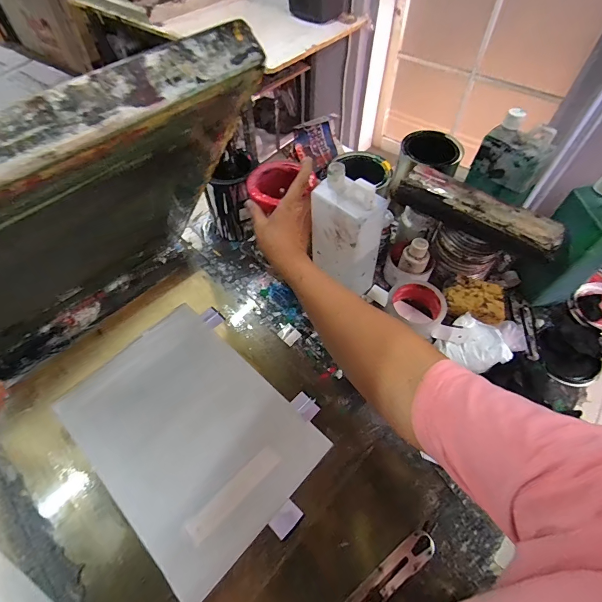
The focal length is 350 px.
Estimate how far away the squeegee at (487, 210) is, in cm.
54.8
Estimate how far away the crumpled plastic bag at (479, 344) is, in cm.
54.2
